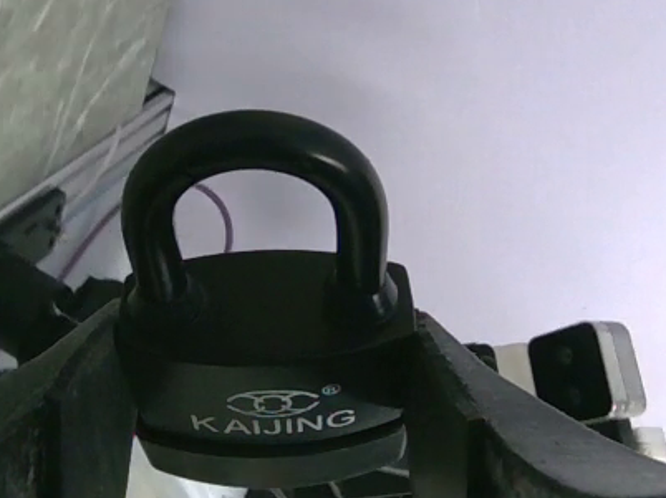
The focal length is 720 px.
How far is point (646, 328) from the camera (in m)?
0.690
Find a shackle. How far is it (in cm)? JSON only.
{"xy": [222, 143], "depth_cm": 10.1}
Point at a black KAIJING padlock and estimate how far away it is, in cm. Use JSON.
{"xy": [262, 333], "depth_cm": 12.0}
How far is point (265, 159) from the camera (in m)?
0.103
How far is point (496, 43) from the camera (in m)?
0.598
